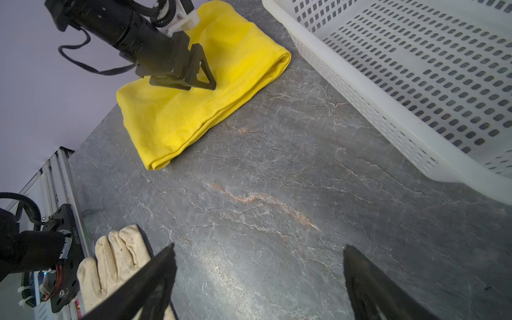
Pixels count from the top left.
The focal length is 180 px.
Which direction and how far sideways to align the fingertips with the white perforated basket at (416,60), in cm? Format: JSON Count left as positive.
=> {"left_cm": -22}
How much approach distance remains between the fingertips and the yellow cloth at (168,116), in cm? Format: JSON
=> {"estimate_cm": 29}
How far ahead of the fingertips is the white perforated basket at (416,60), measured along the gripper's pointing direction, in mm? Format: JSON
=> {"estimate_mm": 218}
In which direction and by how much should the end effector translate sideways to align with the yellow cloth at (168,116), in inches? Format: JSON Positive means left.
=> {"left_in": 7}
